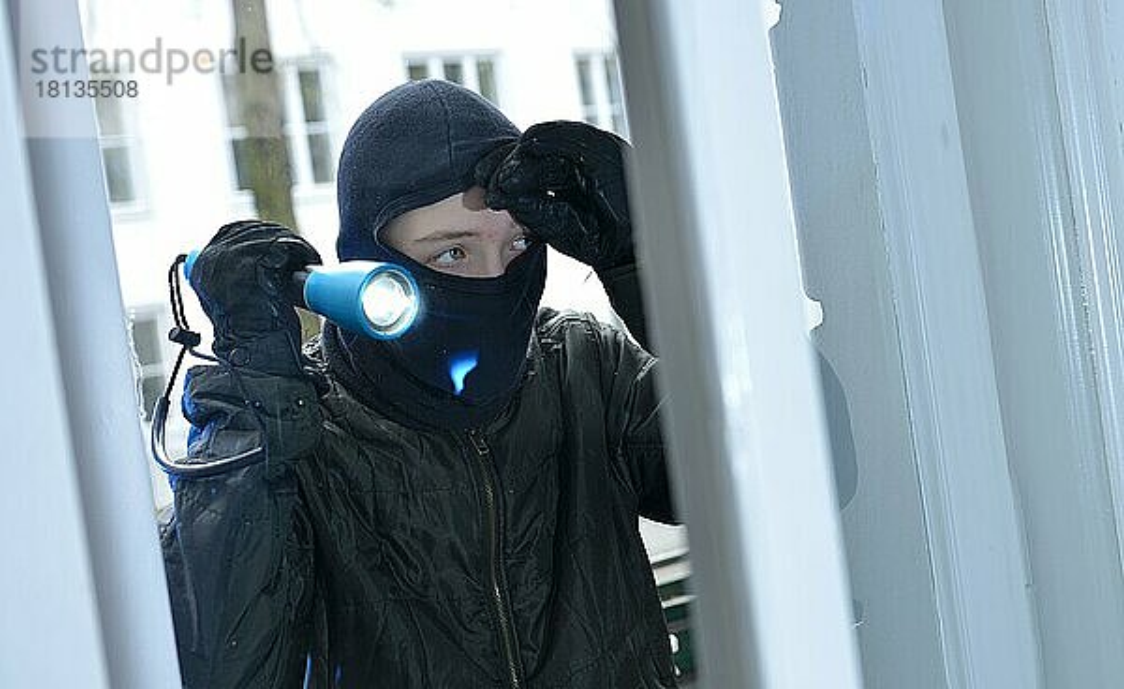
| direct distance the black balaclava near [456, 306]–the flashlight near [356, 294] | 19 centimeters. |
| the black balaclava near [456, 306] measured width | 17 centimeters. |
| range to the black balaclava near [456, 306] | 182 centimeters. |
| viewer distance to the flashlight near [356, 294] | 164 centimeters. |
